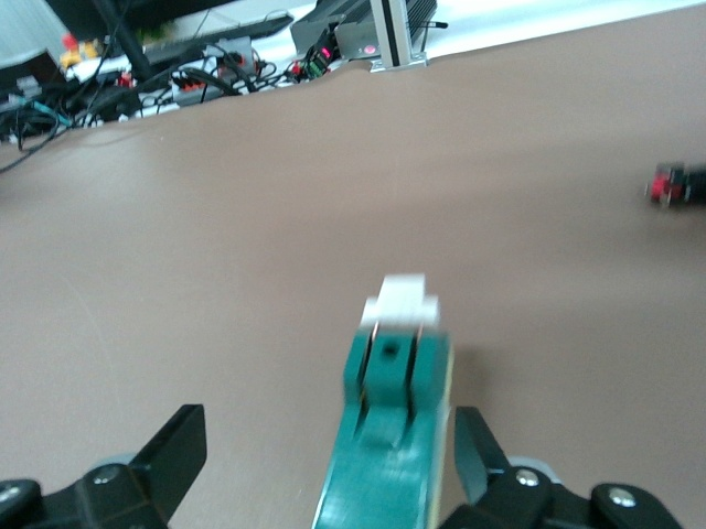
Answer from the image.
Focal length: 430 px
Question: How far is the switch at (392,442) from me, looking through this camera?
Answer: 17.8 cm

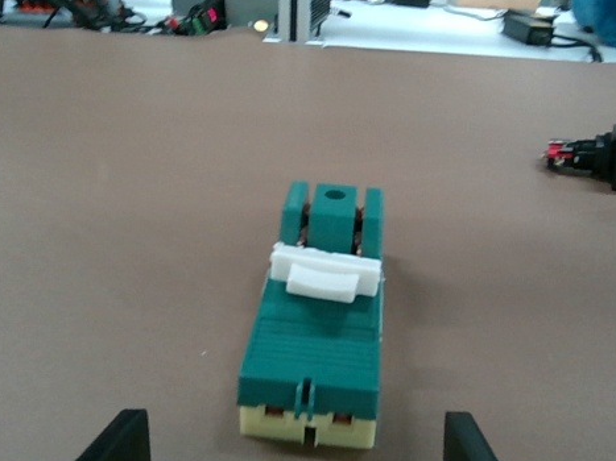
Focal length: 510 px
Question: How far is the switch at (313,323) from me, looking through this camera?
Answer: 16.9 cm

